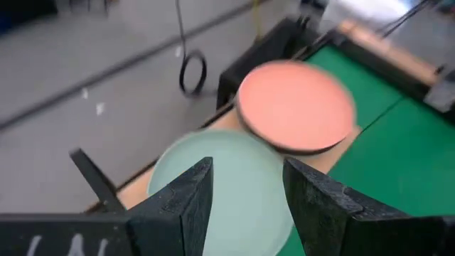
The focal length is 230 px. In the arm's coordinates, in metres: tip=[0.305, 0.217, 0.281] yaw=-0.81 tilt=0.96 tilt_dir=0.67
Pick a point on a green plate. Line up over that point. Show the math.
Green plate: pixel (227, 185)
Where the gripper would land: (214, 246)
Offset right in the picture ≈ 0.018 m
Offset up in the picture ≈ 0.086 m
Picture right, in the arm's axes = (cos(yaw), sin(yaw)) = (cos(-0.81), sin(-0.81)) = (0.689, -0.724)
Picture up, in the arm's axes = (-sin(yaw), cos(yaw)) = (0.724, 0.689)
Move = offset right × picture right + offset up × picture up = 0.018 × (0.689, -0.724) + 0.086 × (0.724, 0.689) = (0.075, 0.046) m
New position = tip + move = (0.305, 0.217) + (0.075, 0.046) = (0.380, 0.263) m
Length of the move = √(0.075² + 0.046²) = 0.088 m
Lined up to begin with (within 0.02 m)? 0.088 ≥ 0.02, so no
